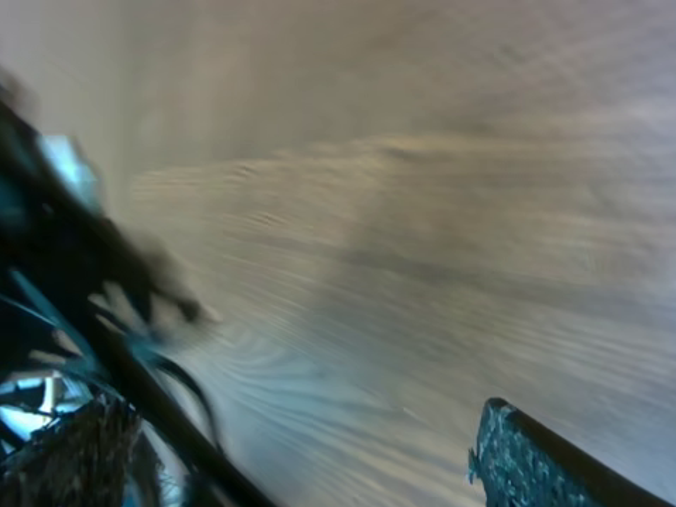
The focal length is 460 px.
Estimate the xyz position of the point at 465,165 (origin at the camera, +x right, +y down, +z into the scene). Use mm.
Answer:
(65, -45, 240)

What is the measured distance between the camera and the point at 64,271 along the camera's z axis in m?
0.117

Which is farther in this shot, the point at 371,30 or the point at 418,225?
the point at 371,30

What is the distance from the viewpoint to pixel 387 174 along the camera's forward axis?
0.284 meters

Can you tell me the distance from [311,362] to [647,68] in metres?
0.269

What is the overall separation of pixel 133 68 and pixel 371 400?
2.576ft

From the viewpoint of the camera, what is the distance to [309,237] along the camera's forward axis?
353mm

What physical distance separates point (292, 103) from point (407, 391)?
0.240 meters

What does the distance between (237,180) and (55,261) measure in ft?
1.138

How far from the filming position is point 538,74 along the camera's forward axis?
0.209 metres

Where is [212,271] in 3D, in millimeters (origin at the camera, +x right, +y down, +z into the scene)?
(-142, 21, 509)

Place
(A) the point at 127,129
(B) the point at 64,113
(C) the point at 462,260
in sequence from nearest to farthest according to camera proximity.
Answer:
(C) the point at 462,260 → (B) the point at 64,113 → (A) the point at 127,129

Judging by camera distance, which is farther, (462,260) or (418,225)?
(418,225)

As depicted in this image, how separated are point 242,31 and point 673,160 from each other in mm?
400

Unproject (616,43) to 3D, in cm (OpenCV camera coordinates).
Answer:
(10.8, -8.2, 18.4)

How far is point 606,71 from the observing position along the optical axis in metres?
0.187

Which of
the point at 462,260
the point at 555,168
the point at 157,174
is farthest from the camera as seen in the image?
the point at 157,174

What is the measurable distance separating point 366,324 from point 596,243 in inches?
5.82

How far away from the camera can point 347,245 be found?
0.315 m

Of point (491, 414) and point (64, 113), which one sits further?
point (64, 113)

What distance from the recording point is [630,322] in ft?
0.593

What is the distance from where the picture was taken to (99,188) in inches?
32.13

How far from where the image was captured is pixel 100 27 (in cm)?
79.2
